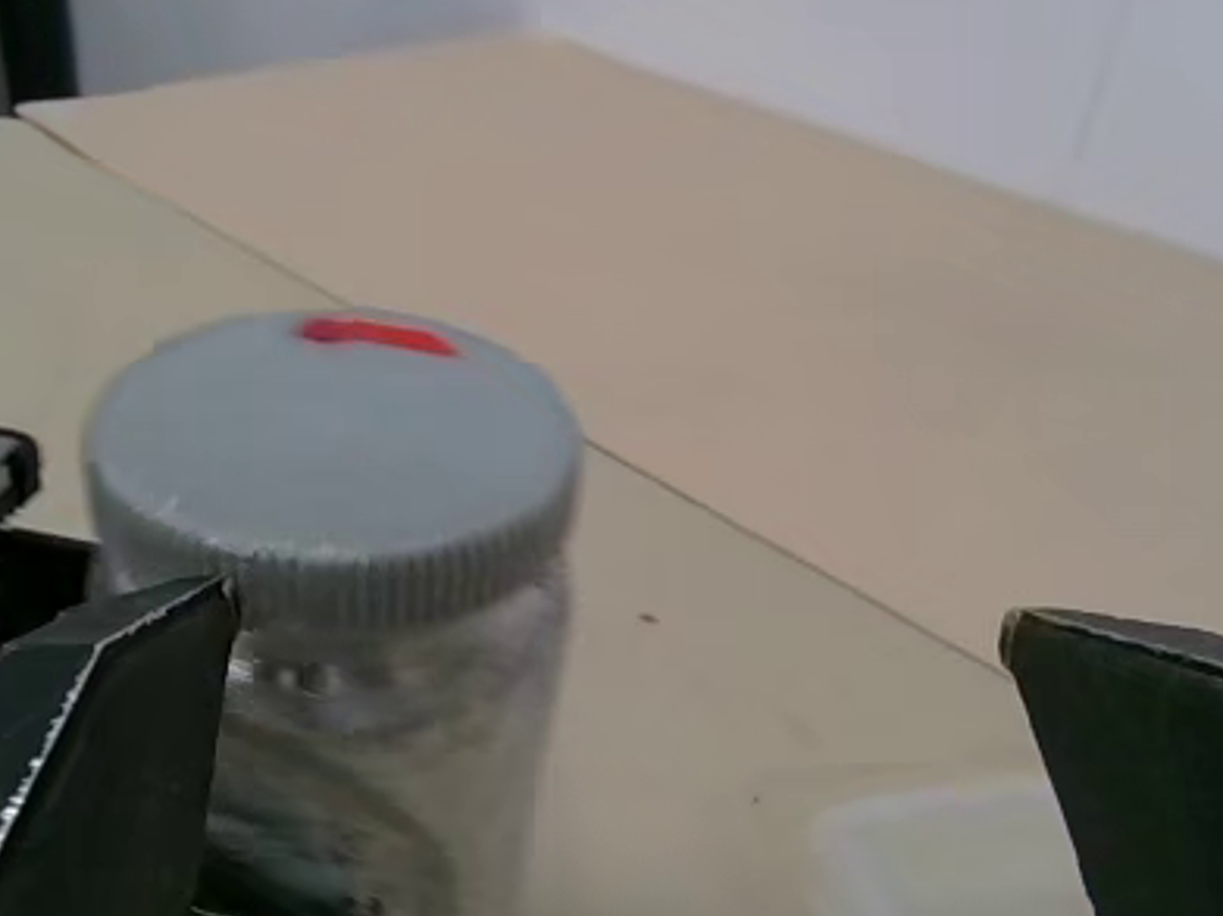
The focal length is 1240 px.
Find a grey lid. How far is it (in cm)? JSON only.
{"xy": [376, 473], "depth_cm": 11.9}
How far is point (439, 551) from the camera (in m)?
0.110
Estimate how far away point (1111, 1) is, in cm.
63.3
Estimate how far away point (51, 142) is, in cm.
64.1
